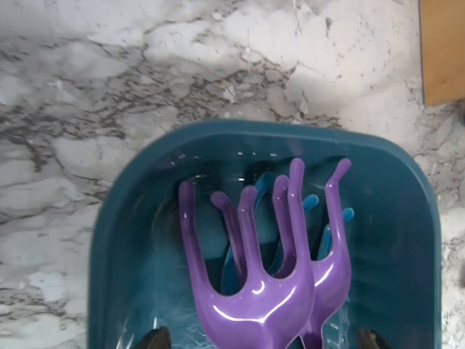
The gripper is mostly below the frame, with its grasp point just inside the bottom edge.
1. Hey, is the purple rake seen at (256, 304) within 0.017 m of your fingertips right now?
Nope.
